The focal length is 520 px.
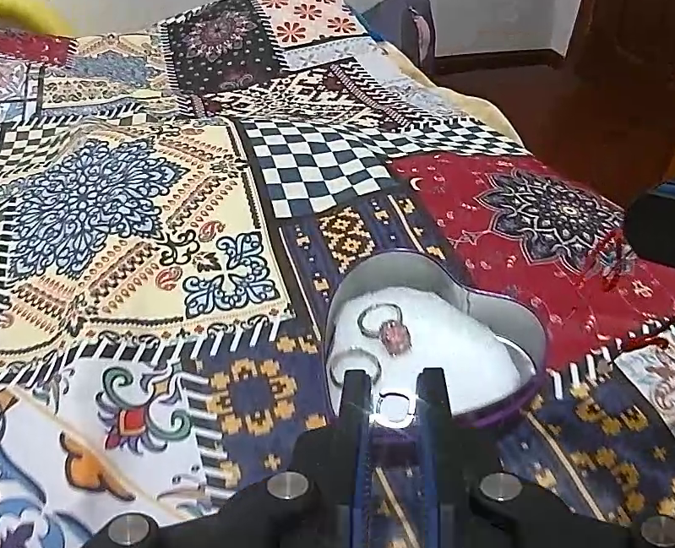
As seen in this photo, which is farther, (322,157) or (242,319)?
(322,157)

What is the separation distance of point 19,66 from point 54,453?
0.469 meters

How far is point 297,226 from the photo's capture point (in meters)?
0.316

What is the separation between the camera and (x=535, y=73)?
1.971 m

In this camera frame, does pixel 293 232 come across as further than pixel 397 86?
No

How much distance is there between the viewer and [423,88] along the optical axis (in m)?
0.577

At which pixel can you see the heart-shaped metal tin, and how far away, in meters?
[514, 320], 0.225 meters

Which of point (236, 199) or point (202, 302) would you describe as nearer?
point (202, 302)

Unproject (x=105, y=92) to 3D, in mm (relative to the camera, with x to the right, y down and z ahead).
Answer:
(-255, -190, 497)

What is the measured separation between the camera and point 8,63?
0.461m

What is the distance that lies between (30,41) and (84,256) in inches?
20.61

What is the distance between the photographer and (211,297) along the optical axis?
27.2 cm

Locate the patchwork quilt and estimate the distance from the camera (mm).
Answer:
[126, 217], 294 mm

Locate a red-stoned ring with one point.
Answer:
[387, 329]

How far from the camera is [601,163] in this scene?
1.547 metres

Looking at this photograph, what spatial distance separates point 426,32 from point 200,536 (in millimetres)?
1492

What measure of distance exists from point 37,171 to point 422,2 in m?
1.284

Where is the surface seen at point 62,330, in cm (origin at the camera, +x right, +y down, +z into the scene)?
(-14.1, 2.9, 23.8)

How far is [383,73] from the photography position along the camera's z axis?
24.34 inches

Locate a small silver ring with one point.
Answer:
[394,409]

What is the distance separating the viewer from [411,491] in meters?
0.198
